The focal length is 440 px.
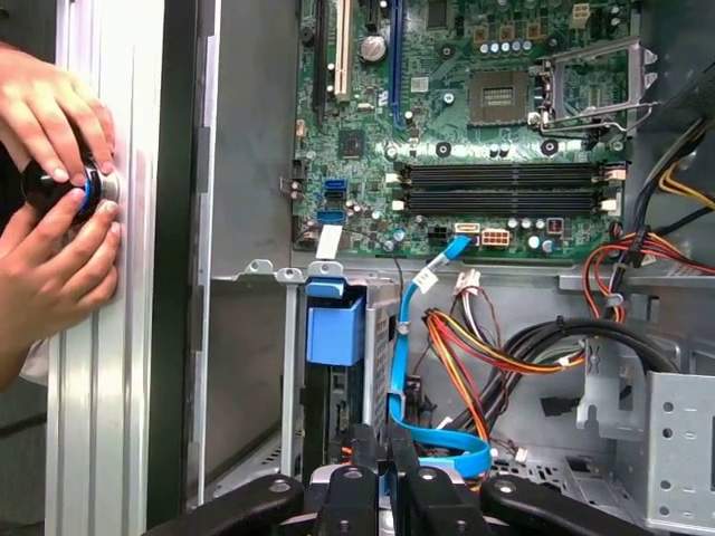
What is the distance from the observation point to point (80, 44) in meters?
0.434

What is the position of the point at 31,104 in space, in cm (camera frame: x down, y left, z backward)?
(-14.3, 27.6, -37.0)

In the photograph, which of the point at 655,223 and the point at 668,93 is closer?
the point at 668,93

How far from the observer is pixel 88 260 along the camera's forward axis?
401 mm

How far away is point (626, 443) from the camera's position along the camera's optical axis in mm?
288

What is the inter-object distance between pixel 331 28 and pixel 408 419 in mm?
313

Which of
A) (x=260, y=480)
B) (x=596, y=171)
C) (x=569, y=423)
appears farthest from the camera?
(x=569, y=423)

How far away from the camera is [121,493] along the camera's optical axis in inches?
16.73

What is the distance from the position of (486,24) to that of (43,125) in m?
0.373

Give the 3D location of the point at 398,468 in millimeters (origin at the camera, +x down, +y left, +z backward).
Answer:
(53, -11, -121)

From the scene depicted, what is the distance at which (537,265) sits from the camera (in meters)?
0.328

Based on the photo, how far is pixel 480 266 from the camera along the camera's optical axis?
1.109 ft

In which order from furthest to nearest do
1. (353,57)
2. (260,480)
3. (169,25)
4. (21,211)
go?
(21,211)
(353,57)
(169,25)
(260,480)

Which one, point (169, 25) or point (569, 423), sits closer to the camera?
point (169, 25)

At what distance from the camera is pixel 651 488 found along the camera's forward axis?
0.564 feet

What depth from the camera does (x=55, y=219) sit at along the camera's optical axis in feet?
1.255

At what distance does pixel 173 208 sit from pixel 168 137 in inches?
1.36

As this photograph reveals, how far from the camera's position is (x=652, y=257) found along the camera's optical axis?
0.274 metres

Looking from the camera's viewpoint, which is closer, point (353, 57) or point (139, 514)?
point (353, 57)

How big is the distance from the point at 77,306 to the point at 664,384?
452 mm

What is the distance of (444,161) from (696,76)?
0.156m

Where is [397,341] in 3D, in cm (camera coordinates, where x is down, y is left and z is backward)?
(4.3, -2.5, -28.5)

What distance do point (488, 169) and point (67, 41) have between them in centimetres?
43.2
